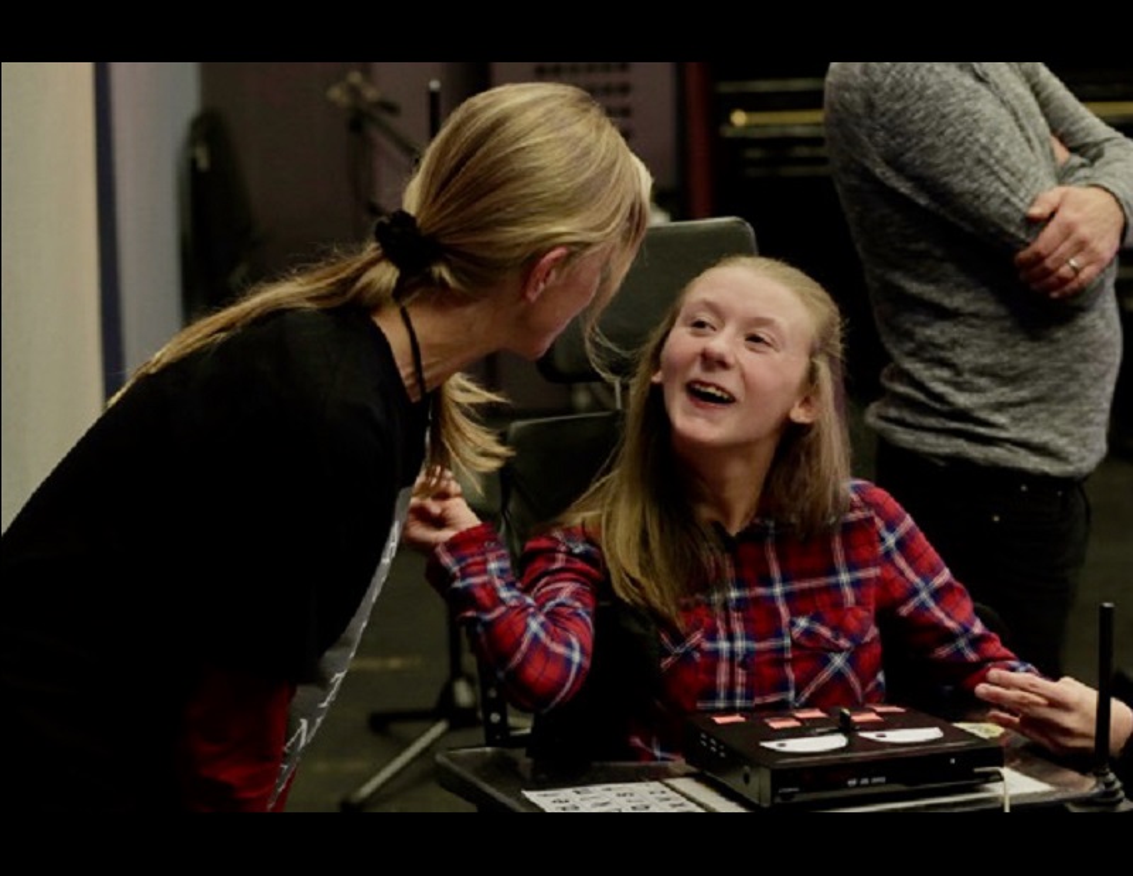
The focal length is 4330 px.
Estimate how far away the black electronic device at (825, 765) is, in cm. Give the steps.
Opposite edges: (689, 763), (1003, 751)
Actual size ≈ 28.6 cm
Size in pixels = √((1003 - 689)² + (763 - 751)²) = 314 px
Distance from the camera = focal length · actual size / size in pixels = 4330 · 28.6 / 314 = 394.4 cm
